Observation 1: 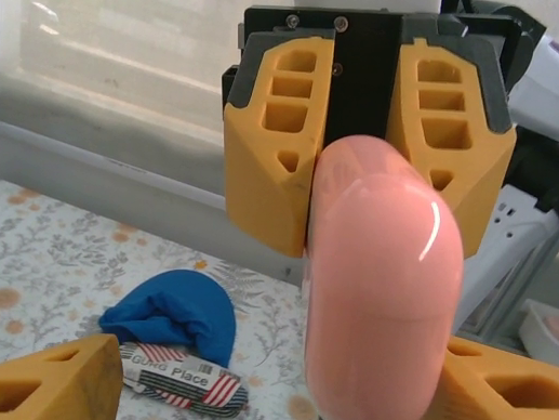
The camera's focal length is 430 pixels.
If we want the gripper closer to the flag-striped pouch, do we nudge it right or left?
left

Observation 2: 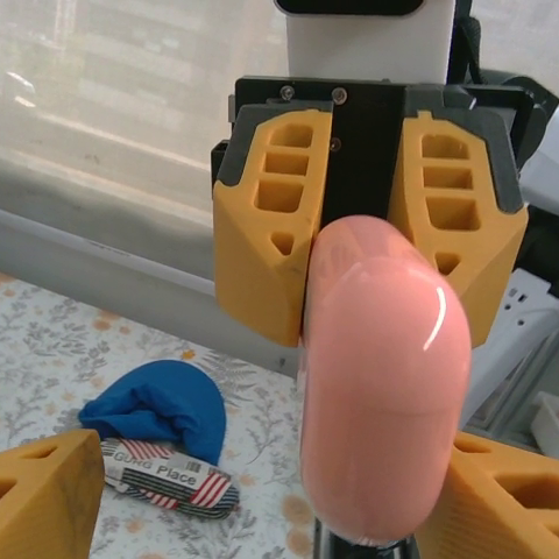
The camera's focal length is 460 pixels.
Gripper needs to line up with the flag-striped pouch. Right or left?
left

